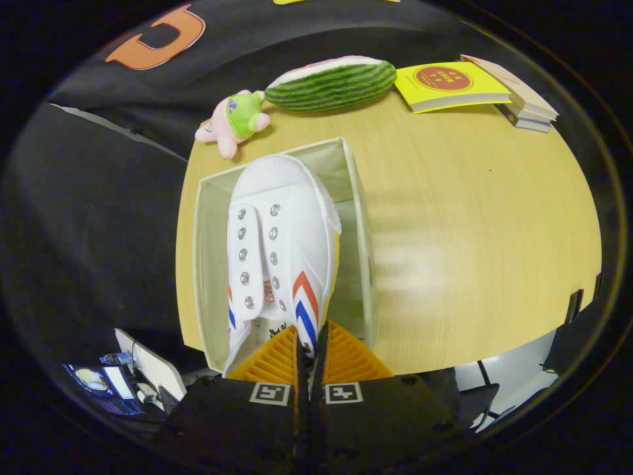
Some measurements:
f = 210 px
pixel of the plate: no plate visible
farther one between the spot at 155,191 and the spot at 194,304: the spot at 155,191
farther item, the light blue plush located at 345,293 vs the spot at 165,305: light blue plush not visible
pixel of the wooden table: 475,251
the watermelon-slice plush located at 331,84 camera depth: 30 centimeters
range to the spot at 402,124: 36 centimeters
